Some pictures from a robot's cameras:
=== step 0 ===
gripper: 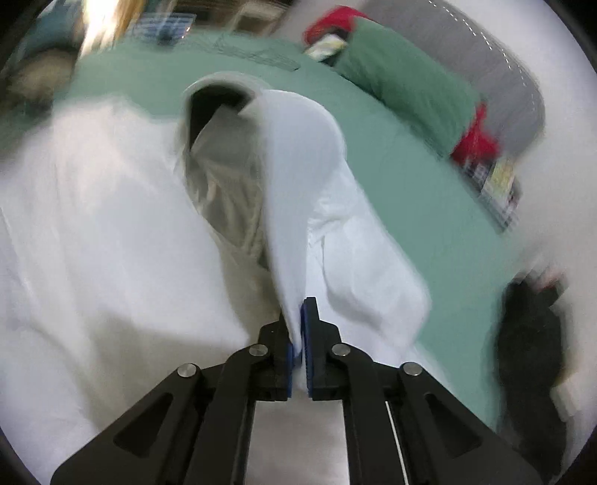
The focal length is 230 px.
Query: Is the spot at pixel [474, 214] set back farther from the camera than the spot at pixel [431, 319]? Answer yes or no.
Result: Yes
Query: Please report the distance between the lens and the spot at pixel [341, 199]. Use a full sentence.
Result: The camera's distance to the spot at pixel [341, 199] comes out to 7.2 inches.
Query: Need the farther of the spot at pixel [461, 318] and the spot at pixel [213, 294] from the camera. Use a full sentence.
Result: Between the spot at pixel [213, 294] and the spot at pixel [461, 318], the one that lies farther from the camera is the spot at pixel [461, 318].
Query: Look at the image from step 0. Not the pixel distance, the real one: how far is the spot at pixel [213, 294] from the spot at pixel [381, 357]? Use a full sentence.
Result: A straight line from the spot at pixel [213, 294] to the spot at pixel [381, 357] would be 4.8 inches long.
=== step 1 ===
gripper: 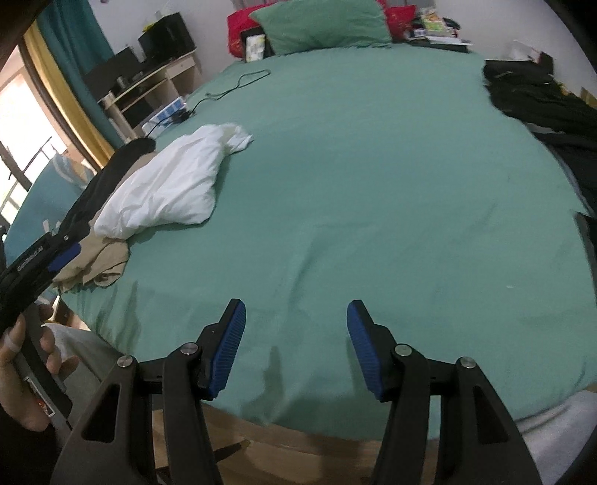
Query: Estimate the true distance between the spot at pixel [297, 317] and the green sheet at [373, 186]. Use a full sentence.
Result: The actual distance between the spot at pixel [297, 317] and the green sheet at [373, 186] is close to 6.7 inches.
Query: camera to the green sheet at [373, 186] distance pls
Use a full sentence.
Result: The distance between the lens and the green sheet at [373, 186] is 10.0 inches.
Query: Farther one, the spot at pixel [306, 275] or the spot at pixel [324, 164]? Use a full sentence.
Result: Of the spot at pixel [306, 275] and the spot at pixel [324, 164], the one sitting further away is the spot at pixel [324, 164].
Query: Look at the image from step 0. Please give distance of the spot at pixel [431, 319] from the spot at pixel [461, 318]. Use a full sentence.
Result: The straight-line distance between the spot at pixel [431, 319] and the spot at pixel [461, 318] is 3.2 inches.
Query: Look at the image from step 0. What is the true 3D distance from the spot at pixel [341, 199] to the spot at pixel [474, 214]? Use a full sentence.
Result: Taking depth into account, the spot at pixel [341, 199] and the spot at pixel [474, 214] are 24.2 inches apart.
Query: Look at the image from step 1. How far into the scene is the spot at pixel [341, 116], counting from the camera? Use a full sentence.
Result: From where the picture was taken, the spot at pixel [341, 116] is about 14.3 inches away.
